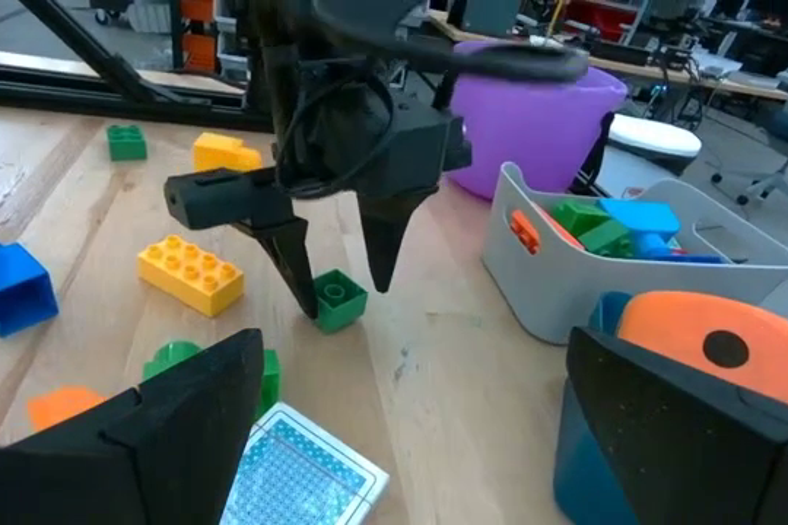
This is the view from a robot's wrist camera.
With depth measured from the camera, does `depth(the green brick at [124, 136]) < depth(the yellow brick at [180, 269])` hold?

No.

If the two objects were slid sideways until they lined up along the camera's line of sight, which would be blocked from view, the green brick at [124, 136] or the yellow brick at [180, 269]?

The green brick.

